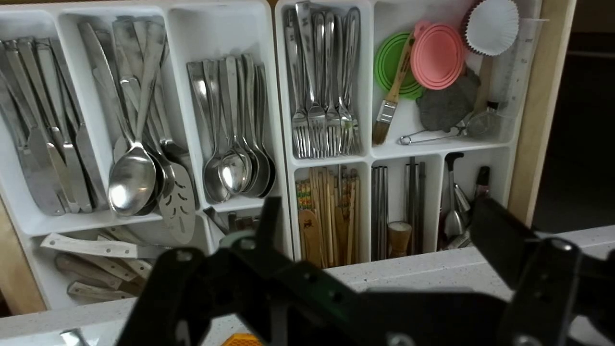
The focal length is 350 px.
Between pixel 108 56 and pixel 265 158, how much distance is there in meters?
0.238

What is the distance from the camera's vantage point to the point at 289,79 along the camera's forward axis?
0.500 m

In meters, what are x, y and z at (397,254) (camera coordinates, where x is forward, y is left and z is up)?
(0.635, -0.161, -0.145)

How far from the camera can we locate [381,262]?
0.488 meters

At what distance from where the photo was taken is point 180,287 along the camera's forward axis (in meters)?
0.095

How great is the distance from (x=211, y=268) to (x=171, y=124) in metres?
0.418

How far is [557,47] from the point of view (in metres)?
0.504

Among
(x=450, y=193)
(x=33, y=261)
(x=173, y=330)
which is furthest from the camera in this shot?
(x=450, y=193)

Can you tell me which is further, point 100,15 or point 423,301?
point 100,15

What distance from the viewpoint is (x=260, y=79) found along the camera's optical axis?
48.6 centimetres

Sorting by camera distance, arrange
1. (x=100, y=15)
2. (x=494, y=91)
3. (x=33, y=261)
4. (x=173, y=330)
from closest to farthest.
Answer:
1. (x=173, y=330)
2. (x=100, y=15)
3. (x=33, y=261)
4. (x=494, y=91)

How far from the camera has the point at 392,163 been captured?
59.4 centimetres

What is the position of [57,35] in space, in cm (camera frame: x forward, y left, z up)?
(41.4, 29.4, 16.2)

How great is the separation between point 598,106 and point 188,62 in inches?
28.02

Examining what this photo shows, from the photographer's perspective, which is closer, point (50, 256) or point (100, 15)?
point (100, 15)

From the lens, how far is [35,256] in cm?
48.9

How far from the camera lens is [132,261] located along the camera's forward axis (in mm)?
533

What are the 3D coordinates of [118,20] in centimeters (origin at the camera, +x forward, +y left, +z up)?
(43.2, 23.2, 18.8)

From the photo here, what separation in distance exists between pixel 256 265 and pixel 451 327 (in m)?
0.055

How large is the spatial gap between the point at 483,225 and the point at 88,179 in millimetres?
514

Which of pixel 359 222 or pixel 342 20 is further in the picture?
pixel 359 222

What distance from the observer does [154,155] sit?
0.485 meters

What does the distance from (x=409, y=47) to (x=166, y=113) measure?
355mm
